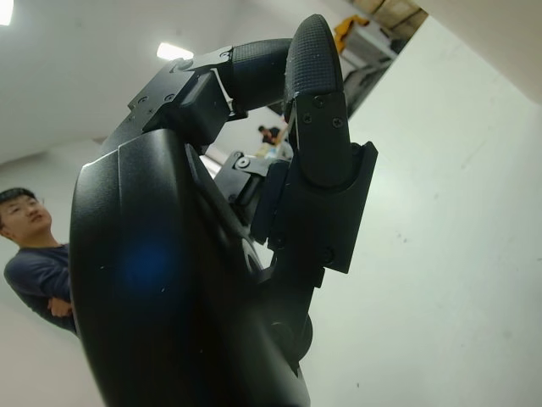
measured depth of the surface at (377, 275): 0.22 metres
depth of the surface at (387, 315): 0.19 metres
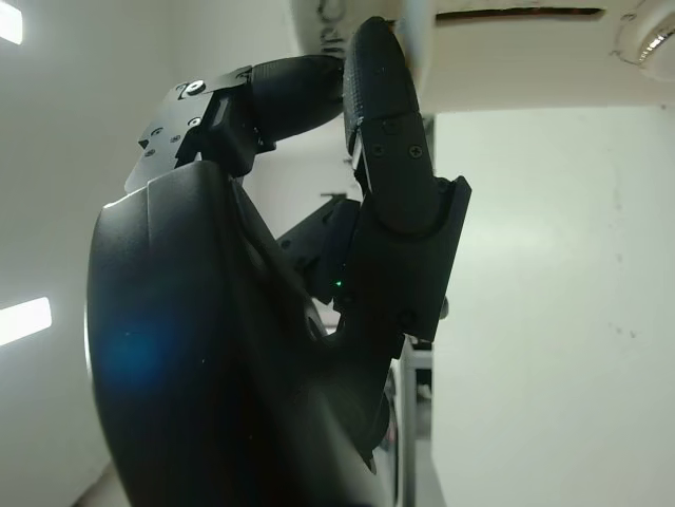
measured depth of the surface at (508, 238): 0.32 metres
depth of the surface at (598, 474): 0.20 metres
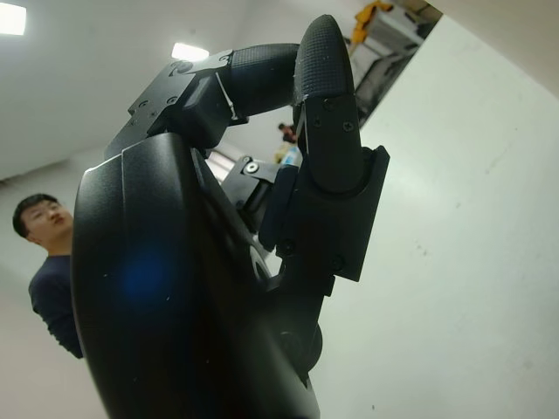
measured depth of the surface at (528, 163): 0.16 metres
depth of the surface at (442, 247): 0.19 metres
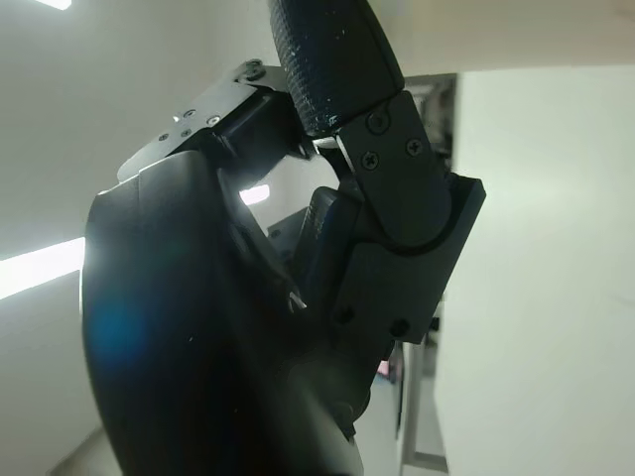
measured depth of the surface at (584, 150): 0.21 metres
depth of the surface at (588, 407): 0.20 metres
